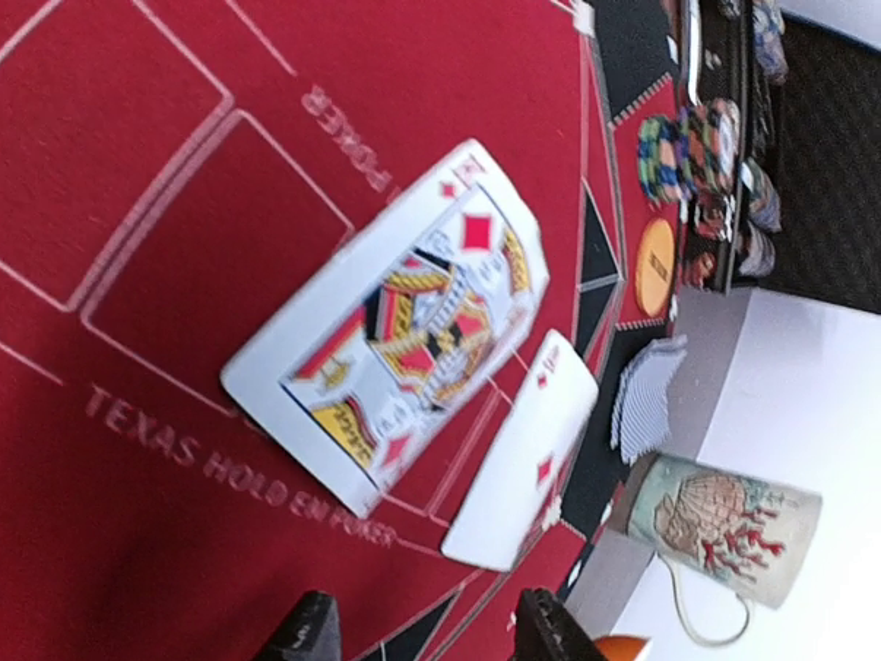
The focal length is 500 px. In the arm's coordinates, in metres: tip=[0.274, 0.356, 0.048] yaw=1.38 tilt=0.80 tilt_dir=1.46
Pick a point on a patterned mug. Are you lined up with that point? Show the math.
Patterned mug: pixel (740, 530)
Where the gripper would land, going straight down: (326, 537)
Offset right in the image: about 0.255 m
Offset up in the image: about -0.133 m
Image right, in the arm's axes = (cos(yaw), sin(yaw)) = (cos(1.38), sin(1.38)) = (0.190, 0.982)
Image up, in the arm's axes = (-sin(yaw), cos(yaw)) = (-0.982, 0.190)
Move = offset right * image right + offset up * image up = 0.255 * (0.190, 0.982) + (-0.133) * (-0.982, 0.190) = (0.179, 0.225) m
Goal = tip + move = (0.274, 0.356) + (0.179, 0.225) = (0.453, 0.581) m
Length of the move = sqrt(0.179^2 + 0.225^2) = 0.288 m
Lined up (within 0.02 m)? 0.288 >= 0.02, so no
